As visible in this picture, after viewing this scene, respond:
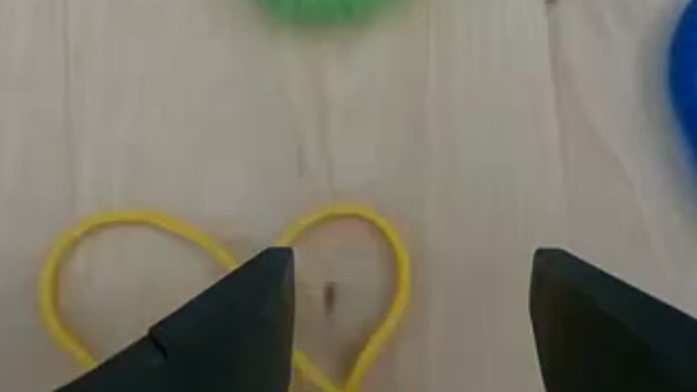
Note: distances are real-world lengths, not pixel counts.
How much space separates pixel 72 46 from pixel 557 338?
9.9 cm

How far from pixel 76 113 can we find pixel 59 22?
18 mm

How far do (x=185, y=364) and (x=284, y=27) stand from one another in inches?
3.28

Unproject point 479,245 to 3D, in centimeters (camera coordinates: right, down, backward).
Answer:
(2.6, 1.0, -13.8)

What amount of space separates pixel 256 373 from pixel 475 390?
0.068 metres

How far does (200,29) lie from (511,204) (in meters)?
0.070

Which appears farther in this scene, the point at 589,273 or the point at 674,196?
the point at 674,196

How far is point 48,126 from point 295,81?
46mm

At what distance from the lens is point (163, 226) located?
0.129 m

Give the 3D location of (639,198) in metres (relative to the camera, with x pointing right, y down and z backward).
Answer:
(0.060, 0.000, -0.144)

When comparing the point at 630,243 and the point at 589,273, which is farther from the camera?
the point at 630,243

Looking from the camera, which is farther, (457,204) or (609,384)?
(457,204)

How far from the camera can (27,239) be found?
0.126m

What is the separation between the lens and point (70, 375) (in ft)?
0.414

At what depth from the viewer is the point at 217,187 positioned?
13.2 centimetres

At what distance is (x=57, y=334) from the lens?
12.5cm

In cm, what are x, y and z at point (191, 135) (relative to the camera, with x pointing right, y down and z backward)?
(-3.0, -1.2, -13.1)

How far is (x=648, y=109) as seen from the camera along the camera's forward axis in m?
0.145

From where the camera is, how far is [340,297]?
13.4cm

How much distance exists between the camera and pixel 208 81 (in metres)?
0.132

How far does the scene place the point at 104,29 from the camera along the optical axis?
5.13 inches
